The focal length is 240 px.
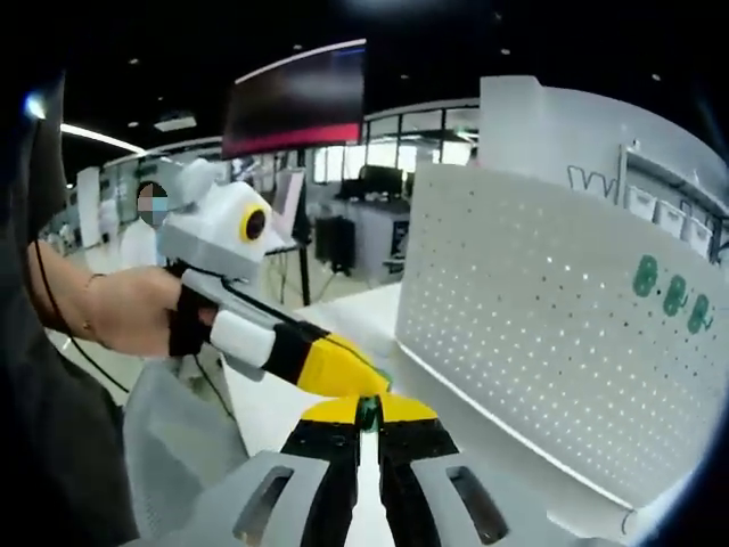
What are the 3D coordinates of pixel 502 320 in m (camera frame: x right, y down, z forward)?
(0.189, 0.055, 0.300)

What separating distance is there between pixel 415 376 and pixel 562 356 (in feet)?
0.903

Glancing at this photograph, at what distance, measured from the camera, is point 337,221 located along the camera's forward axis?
262.9cm

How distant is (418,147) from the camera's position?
3.668m

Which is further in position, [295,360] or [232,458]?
[232,458]

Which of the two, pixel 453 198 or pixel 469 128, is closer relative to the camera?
pixel 453 198

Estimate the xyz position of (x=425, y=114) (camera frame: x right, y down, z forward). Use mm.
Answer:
(968, -2872, 3336)

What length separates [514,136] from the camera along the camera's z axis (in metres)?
1.880

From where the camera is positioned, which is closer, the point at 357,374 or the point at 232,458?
the point at 357,374

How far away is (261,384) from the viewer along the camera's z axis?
37.9 cm

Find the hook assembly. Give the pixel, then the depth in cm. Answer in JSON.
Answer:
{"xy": [367, 410], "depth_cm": 10.3}

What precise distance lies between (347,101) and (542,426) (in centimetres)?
81.2

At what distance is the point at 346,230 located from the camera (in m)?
2.676

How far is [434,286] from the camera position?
39.7cm

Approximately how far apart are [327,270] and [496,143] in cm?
245.4

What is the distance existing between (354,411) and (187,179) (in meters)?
0.167

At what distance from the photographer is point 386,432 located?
0.071 meters

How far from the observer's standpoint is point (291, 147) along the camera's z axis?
62.4 centimetres
